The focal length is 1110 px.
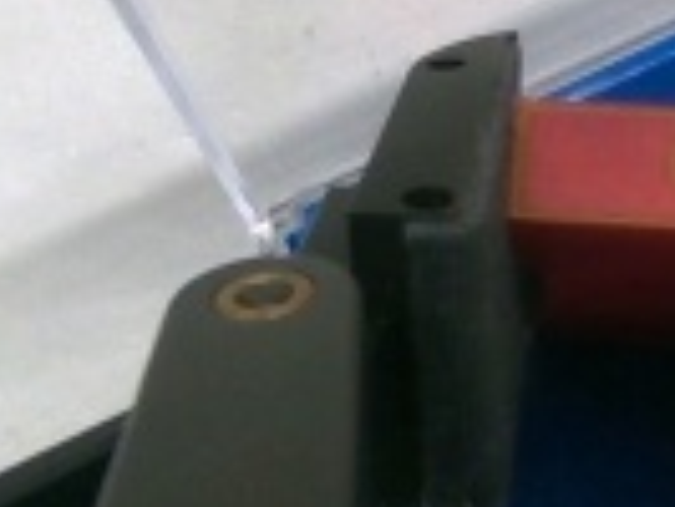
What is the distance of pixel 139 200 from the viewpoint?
150 millimetres

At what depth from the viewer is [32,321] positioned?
147 mm

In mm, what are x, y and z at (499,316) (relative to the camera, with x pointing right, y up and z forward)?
(13, -5, 89)

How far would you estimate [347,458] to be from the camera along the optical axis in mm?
65

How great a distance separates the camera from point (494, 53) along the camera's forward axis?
0.351ft

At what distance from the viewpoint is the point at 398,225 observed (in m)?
0.082

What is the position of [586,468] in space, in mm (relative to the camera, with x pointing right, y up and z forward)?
(27, -23, 117)

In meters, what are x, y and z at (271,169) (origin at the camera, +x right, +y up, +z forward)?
(-0.008, 0.011, 0.148)

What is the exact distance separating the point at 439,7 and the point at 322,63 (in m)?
0.018

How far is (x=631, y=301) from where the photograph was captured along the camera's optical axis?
109 mm

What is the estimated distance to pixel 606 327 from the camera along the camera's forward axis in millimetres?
118

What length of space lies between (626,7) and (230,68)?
5.4 centimetres

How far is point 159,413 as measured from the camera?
70 mm

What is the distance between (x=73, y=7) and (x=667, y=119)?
0.092m

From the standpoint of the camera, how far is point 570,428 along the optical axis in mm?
118
